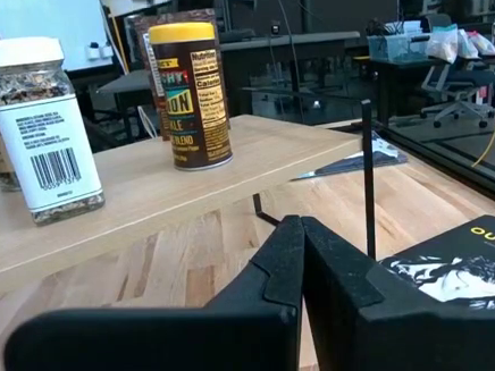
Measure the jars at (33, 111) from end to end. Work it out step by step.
Actual size ≈ 10.9 cm
Endpoints: (12, 38), (65, 214)
Apparent size = sqrt((65 - 12)^2 + (214 - 38)^2) = 184 px
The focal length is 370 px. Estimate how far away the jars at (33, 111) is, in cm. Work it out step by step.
Depth = focal length * actual size / apparent size = 370 * 10.9 / 184 = 21.9 cm
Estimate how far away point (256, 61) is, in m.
1.488
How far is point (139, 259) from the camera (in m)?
0.448
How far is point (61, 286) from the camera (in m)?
0.412
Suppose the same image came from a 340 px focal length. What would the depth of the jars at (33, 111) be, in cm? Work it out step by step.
Depth = focal length * actual size / apparent size = 340 * 10.9 / 184 = 20.1 cm
